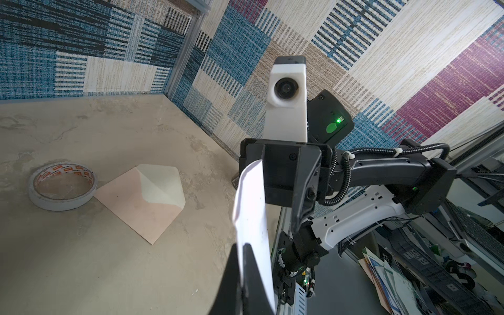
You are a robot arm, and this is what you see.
<question>If the column index for the envelope located at [144, 197] were accidentally copied from the tape roll located at [53, 169], would it be too large or too small, with columns numbered left to right?</question>
<answer>too small</answer>
<question>Taking horizontal pixel position as a number rising toward the right, does the tape roll located at [53, 169] score higher than the envelope located at [144, 197]?</question>
<answer>no</answer>
